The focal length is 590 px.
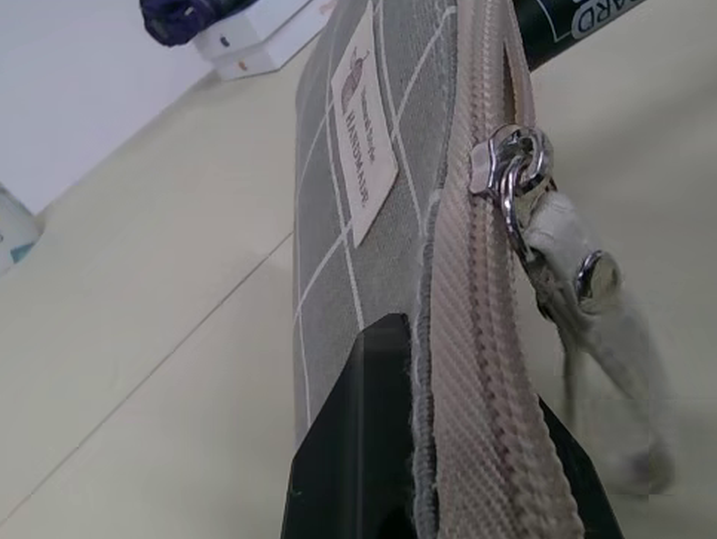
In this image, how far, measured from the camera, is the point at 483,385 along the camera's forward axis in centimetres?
6.3

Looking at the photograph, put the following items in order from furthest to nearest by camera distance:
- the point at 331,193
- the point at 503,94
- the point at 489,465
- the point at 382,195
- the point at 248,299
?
the point at 248,299 > the point at 331,193 > the point at 382,195 > the point at 503,94 > the point at 489,465

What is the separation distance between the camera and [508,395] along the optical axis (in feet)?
0.205

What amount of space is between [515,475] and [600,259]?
0.108ft

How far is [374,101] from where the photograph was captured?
135mm

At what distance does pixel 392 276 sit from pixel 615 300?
0.134 ft

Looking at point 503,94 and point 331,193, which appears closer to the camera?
point 503,94

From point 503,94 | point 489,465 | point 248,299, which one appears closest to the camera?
point 489,465

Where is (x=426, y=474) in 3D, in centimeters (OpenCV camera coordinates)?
(0.7, 2.2, 6.1)

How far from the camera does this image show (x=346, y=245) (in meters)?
0.134

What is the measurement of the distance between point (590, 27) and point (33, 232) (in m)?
0.495

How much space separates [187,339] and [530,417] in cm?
23.5

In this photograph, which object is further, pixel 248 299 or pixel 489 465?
pixel 248 299

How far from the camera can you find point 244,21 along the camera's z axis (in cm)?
49.8

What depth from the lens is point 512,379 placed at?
0.064 m

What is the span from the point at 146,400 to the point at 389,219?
0.184m

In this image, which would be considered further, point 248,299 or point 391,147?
point 248,299

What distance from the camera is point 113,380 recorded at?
278 mm

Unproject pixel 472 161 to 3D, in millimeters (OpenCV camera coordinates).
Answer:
(16, -15, 81)

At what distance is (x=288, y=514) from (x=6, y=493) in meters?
0.250

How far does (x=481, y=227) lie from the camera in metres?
0.075

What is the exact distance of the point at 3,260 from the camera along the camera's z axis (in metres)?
0.480

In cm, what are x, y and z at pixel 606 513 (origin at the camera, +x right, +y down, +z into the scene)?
(2.6, 2.6, 6.0)
